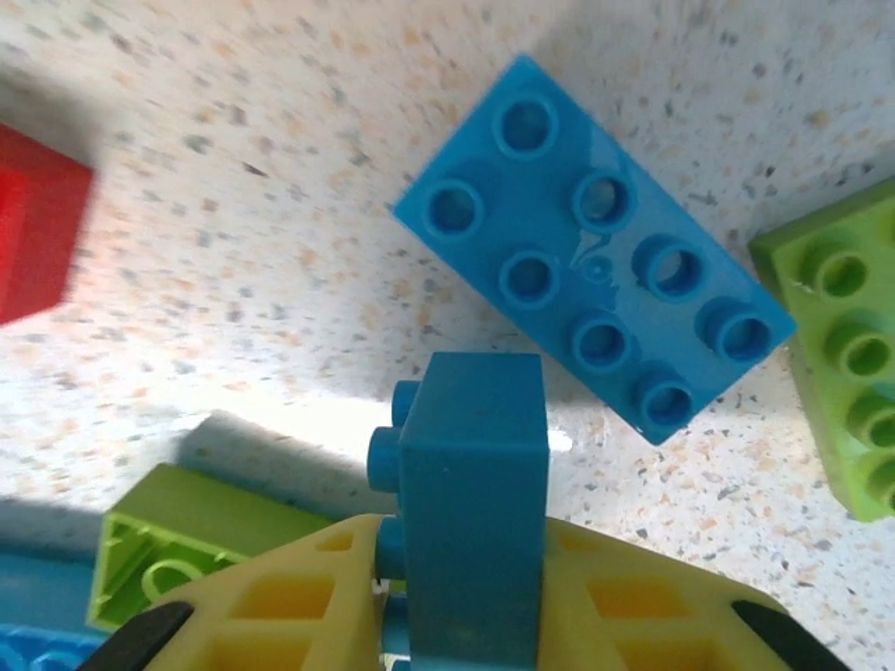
how long is the blue lego @ [533, 203] actually, not in the image
(a) 4.2 cm (b) 9.2 cm (c) 13.6 cm (d) 6.2 cm
=> (d)
Compute the depth of the lime brick @ [828, 264] in camera coordinates.
(a) 5.4 cm (b) 9.2 cm (c) 3.2 cm
=> (b)
What gripper opening do I need for the blue lego @ [533, 203]?
(a) 14.1 cm (b) 30.3 cm (c) 3.1 cm (d) 6.6 cm
=> (c)
Please compute the straight-line distance between the blue lego @ [533, 203] and the lime brick @ [828, 264].
(a) 21.8 cm (b) 5.2 cm (c) 10.7 cm
=> (b)
